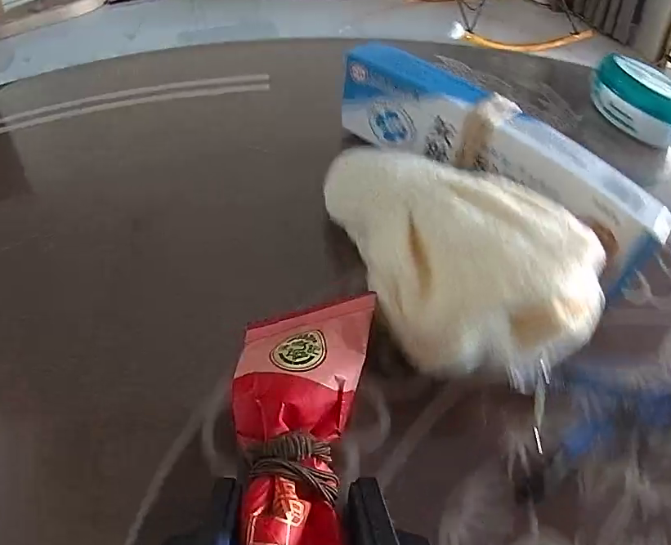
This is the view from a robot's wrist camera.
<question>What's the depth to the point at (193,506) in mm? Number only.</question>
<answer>120</answer>
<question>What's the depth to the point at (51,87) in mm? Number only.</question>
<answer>280</answer>
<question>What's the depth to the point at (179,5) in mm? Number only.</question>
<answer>1839</answer>
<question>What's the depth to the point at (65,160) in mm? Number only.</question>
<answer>222</answer>
